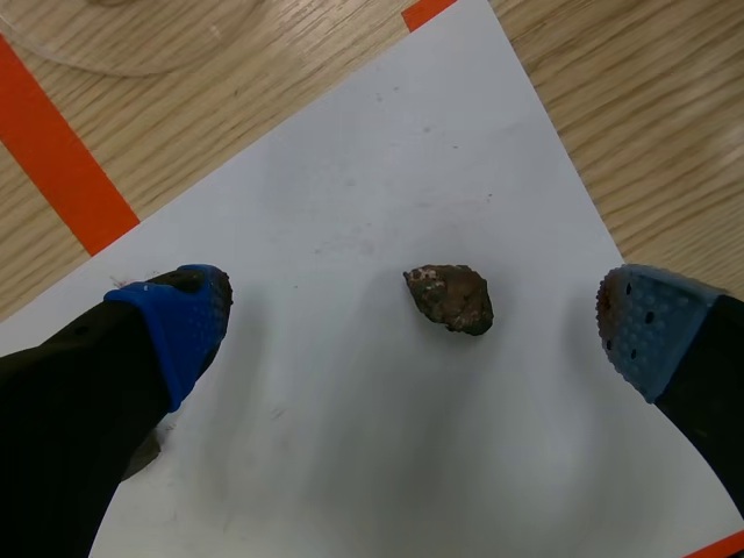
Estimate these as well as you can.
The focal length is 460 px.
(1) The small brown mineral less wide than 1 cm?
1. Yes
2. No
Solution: 2
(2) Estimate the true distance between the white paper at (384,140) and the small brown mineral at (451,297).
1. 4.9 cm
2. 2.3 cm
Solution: 1
